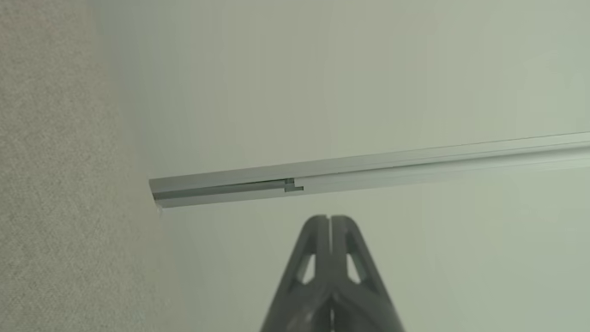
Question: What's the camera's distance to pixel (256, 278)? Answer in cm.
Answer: 84.7 centimetres, roughly.

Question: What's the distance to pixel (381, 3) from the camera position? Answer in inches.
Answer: The camera is 24.9 inches from pixel (381, 3).

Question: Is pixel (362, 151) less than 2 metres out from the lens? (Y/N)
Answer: Y.

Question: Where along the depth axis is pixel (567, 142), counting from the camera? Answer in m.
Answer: Pixel (567, 142) sits about 0.722 metres away.

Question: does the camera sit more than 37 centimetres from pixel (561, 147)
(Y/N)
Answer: Y.

